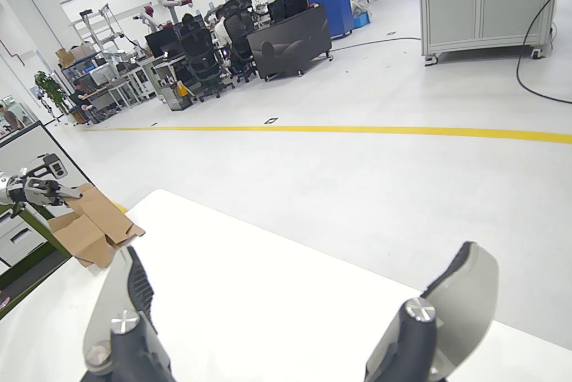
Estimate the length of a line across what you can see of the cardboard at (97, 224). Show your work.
Actual span ≈ 15.7 cm
Opposite edges: (72, 254), (115, 205)
Span in pixels = √((115 − 72)² + (254 − 205)²) = 65 px
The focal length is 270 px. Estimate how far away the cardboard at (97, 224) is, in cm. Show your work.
Distance = focal length × actual span / span in pixels = 270 × 15.7 / 65 = 65.2 cm
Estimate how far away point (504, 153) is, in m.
1.337
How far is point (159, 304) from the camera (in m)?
0.471
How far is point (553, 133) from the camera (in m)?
1.321
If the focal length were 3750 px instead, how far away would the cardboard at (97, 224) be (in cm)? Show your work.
Distance = focal length × actual span / span in pixels = 3750 × 15.7 / 65 = 905.8 cm
